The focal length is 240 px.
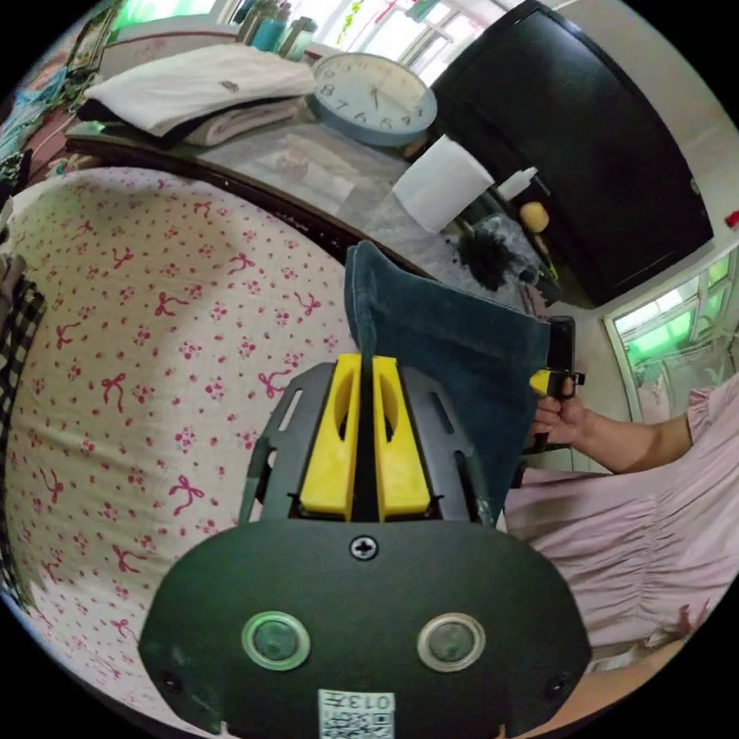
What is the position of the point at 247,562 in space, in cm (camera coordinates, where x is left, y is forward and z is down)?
(2.8, 4.2, 4.5)

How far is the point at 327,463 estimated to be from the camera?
0.07m

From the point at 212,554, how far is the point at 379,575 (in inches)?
1.58

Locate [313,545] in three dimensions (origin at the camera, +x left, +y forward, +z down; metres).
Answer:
(0.013, 0.048, 0.041)

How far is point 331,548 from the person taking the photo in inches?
1.87

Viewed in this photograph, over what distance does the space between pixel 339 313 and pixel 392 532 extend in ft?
0.92

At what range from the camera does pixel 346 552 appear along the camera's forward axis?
0.153 feet

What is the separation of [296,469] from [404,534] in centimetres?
3.7

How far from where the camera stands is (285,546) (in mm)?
47

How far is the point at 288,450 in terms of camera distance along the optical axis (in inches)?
2.96

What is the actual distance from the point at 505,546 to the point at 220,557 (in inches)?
2.73

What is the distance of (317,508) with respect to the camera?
6.2cm

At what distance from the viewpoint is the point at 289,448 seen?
7.6 centimetres

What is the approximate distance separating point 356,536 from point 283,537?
18mm

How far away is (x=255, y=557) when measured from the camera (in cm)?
4.3

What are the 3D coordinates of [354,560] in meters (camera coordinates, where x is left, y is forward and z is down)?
(0.003, 0.045, 0.043)

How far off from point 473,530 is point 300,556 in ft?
0.14

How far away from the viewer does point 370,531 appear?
0.168 ft
